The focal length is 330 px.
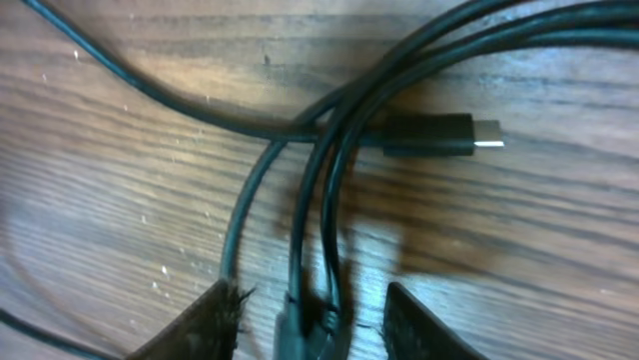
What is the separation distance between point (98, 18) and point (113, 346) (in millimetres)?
147

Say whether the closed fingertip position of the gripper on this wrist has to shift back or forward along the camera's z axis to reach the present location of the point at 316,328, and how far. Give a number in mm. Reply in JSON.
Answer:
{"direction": "forward", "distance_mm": 19}

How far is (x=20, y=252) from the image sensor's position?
0.157m

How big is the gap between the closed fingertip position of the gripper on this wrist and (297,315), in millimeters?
25

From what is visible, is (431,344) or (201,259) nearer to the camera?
(431,344)

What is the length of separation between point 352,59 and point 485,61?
0.034 m

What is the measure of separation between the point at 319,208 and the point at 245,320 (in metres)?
0.059

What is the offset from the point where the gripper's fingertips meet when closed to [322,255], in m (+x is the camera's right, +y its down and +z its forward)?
(0.002, -0.009, 0.015)

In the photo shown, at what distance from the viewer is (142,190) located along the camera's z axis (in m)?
0.125

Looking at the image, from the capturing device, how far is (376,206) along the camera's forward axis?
101mm

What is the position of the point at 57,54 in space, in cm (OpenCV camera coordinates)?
(-9.7, -4.6, 11.9)

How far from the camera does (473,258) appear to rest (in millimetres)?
97

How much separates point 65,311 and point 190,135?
0.124 metres

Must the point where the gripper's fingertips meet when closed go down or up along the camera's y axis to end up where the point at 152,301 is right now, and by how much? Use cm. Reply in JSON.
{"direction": "down", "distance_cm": 1.9}

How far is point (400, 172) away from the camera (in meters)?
0.096

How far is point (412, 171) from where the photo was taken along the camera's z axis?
0.312 ft

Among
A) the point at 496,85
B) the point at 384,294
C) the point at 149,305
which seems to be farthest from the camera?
the point at 149,305

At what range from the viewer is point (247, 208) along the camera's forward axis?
11.3 cm

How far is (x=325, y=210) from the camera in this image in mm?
101

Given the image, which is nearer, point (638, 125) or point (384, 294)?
point (638, 125)

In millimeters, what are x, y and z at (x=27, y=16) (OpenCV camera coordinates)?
(-106, -59, 118)

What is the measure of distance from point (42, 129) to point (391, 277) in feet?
0.489

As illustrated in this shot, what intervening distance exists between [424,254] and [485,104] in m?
0.047

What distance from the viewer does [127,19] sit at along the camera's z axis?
4.23 inches

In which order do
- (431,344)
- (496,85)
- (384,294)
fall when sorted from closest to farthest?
(431,344) → (496,85) → (384,294)

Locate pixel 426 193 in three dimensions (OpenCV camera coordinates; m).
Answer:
(0.032, 0.004, 0.095)
